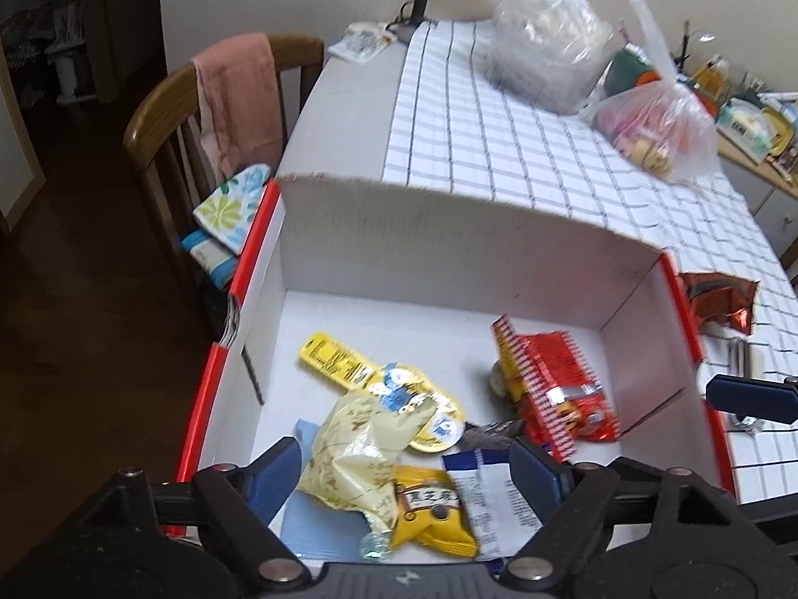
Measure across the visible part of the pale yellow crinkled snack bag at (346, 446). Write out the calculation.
Actual size ≈ 4.4 cm
Opposite edges: (316, 436), (396, 465)
Apparent size = √((396 − 316)² + (465 − 436)²) = 85 px
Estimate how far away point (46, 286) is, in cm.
106.5
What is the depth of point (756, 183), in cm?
72.6
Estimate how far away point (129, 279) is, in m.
1.135
